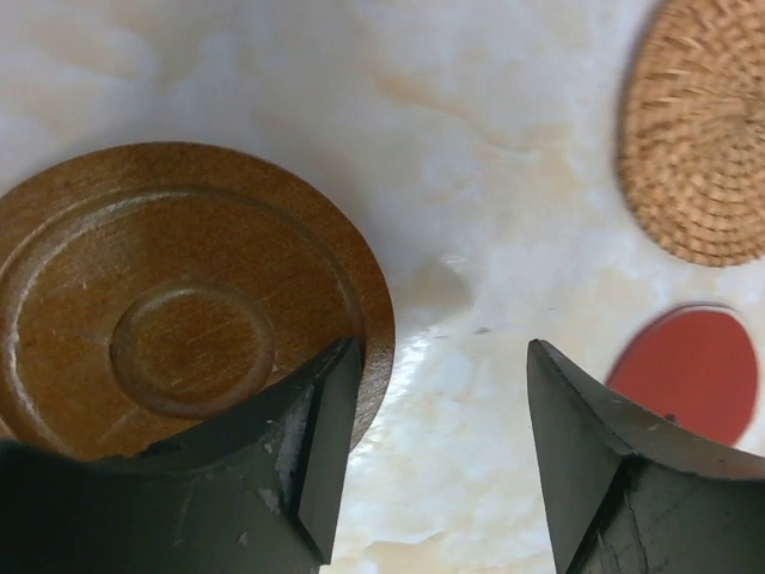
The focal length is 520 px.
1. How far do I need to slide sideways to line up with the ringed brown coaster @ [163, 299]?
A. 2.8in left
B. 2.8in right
A
